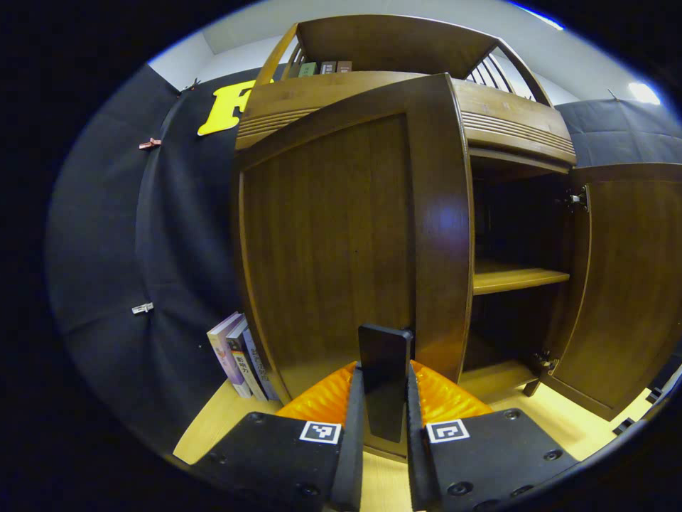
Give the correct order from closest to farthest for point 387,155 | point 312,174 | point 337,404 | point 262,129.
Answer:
point 337,404
point 387,155
point 312,174
point 262,129

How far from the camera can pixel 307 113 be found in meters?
0.245

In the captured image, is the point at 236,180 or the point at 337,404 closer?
the point at 337,404

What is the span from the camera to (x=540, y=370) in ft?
0.927

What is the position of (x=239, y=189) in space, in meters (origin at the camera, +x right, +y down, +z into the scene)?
(-0.137, -0.098, 0.268)

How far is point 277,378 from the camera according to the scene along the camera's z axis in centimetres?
31.7

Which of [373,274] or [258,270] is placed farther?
[258,270]

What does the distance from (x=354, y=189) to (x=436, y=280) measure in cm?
9.9

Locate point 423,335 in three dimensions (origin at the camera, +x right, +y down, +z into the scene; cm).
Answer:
(5.9, 6.6, 14.9)

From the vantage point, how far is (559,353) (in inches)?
9.44

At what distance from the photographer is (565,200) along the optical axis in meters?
0.234

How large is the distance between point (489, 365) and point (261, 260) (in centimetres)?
55.1

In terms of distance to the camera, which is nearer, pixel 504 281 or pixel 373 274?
pixel 373 274

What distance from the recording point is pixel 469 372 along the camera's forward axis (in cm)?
39.9

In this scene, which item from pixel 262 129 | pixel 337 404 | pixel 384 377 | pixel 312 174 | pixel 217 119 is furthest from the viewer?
pixel 217 119

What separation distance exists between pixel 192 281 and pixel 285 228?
72.5 cm

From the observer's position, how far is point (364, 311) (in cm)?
18.2

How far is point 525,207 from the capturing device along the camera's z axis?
14.34 inches

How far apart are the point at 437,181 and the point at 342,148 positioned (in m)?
0.087

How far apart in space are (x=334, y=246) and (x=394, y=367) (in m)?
0.118

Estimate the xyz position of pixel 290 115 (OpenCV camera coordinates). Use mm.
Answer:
(-77, -212, 247)

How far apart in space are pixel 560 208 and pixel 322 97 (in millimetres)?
440

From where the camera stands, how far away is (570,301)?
0.236 meters
